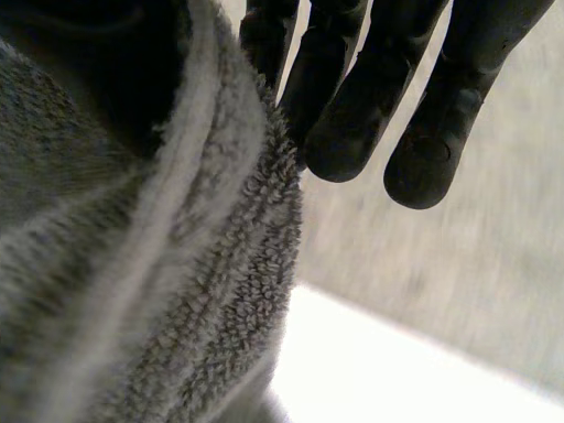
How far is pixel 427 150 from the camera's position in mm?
119

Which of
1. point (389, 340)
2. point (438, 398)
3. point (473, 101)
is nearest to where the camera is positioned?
point (473, 101)

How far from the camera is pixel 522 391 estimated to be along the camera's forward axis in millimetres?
558

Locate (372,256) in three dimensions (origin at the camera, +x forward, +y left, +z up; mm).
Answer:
(630, -131, -64)

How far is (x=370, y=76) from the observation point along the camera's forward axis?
136mm

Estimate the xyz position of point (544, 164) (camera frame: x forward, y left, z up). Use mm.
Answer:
(544, -331, 59)

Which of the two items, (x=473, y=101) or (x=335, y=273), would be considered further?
(x=335, y=273)

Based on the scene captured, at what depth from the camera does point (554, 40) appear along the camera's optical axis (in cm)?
53.2

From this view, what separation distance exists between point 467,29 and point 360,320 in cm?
54.3

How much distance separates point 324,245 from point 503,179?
0.852 feet

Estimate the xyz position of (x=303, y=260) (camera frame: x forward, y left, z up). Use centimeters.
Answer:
(66.6, -3.3, -7.5)

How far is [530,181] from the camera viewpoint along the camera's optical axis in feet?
1.810

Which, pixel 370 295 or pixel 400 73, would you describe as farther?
pixel 370 295

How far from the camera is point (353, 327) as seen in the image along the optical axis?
0.576m

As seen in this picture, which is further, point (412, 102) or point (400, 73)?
point (412, 102)

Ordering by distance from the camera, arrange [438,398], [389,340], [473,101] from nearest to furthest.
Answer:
1. [473,101]
2. [438,398]
3. [389,340]

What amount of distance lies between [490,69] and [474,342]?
21.85 inches

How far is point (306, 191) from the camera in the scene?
0.659m

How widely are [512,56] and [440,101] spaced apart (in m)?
0.524

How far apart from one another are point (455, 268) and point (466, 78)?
1.702 ft

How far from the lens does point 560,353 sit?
55.1 cm

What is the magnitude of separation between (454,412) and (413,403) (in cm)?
4.7

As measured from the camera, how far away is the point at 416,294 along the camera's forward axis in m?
0.610
